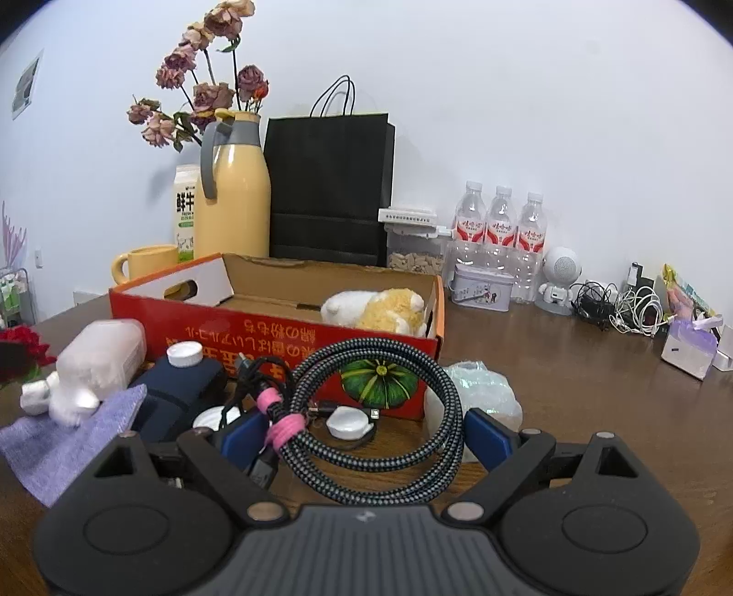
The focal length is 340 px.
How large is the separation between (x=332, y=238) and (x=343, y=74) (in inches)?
15.18

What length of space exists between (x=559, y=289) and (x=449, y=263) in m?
0.235

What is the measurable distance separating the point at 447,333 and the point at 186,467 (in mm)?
396

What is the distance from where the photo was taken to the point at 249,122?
1.525ft

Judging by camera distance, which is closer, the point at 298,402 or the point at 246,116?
the point at 298,402

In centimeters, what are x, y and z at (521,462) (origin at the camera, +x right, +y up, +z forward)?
(3.7, -3.2, 7.2)

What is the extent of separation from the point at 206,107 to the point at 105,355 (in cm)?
50.8

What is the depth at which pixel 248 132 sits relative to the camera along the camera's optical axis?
469mm

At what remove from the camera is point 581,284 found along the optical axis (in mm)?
580

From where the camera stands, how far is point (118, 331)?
0.232 m

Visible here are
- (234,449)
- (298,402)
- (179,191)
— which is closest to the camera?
(234,449)

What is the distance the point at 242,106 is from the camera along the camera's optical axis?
51.0 cm

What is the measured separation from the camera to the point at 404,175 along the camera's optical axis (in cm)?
64.0

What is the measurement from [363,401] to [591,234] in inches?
25.17

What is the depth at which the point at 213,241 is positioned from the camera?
49.4 cm

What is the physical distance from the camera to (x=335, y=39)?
550mm

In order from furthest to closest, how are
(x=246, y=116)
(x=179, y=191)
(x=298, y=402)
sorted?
(x=179, y=191) > (x=246, y=116) > (x=298, y=402)

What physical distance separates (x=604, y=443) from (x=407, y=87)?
72.9 cm

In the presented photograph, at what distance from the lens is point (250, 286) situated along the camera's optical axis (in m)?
0.484

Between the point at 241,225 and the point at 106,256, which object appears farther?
the point at 106,256

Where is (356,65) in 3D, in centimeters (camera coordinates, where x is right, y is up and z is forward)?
(-2.3, 57.0, 56.8)

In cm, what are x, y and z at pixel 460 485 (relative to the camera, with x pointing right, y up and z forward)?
(5.4, -8.9, 17.8)

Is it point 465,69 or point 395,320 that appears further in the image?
point 465,69
